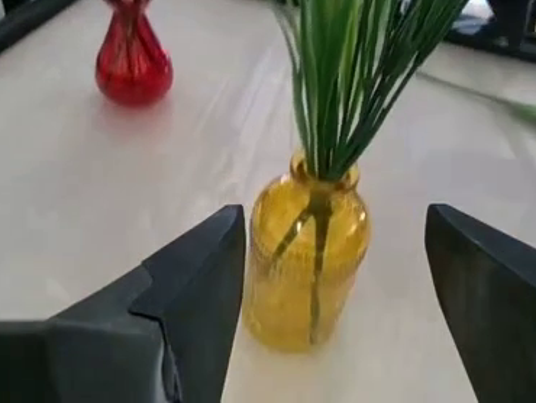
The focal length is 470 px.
Scanning the image like a line of Arabic text, which would you come to first, the red vase at <132, 63> or the yellow vase at <290, 284>?
The yellow vase.
Would the red vase at <132, 63> lead if the yellow vase at <290, 284> and the red vase at <132, 63> got reeled in toward the camera together?
No.
Told to pick the object farther left in the photo, which should the robot choose: the red vase at <132, 63> or the yellow vase at <290, 284>?
The red vase.
